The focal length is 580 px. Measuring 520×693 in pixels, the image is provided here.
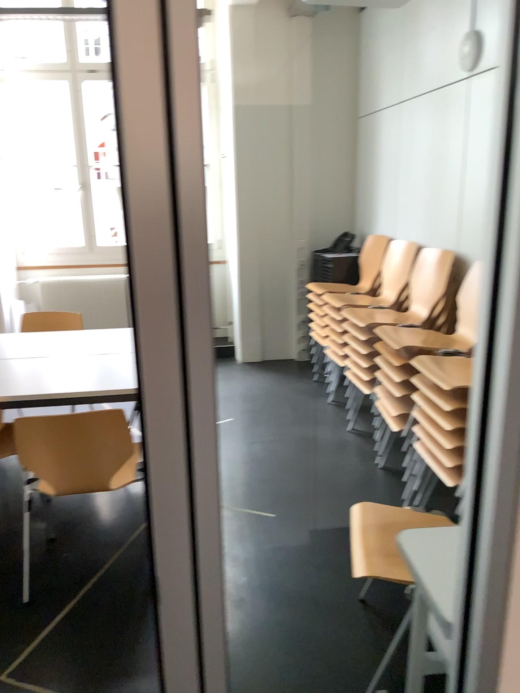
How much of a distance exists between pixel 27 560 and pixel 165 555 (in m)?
2.05

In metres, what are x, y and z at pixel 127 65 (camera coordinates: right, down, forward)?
(-0.15, -0.31, 0.66)

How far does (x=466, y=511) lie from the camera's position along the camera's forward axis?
903mm

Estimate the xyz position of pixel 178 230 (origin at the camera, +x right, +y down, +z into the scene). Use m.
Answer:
(-0.09, -0.13, 0.68)

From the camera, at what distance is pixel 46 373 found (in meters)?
2.84

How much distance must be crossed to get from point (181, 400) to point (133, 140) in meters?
0.32

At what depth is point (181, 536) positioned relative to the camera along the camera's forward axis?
2.59 feet

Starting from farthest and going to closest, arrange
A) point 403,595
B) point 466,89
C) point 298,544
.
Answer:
point 466,89 → point 298,544 → point 403,595

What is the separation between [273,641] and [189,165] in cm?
194

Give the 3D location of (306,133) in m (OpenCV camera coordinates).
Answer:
(0.18, -0.80, 2.23)

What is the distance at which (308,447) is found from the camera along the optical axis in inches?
105

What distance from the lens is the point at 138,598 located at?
234cm

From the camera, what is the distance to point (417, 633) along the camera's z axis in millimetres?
2023

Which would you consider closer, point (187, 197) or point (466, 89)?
point (187, 197)

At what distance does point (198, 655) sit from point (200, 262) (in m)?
0.59

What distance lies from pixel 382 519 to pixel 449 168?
2.01 metres

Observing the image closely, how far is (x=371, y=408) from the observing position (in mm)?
2590

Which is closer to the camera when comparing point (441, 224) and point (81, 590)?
point (81, 590)

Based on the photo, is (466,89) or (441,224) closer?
(466,89)

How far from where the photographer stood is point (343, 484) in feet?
9.28

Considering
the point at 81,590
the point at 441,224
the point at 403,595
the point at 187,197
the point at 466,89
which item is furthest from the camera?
the point at 441,224

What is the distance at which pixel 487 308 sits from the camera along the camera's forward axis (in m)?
0.82

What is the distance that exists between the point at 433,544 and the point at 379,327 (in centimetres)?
139
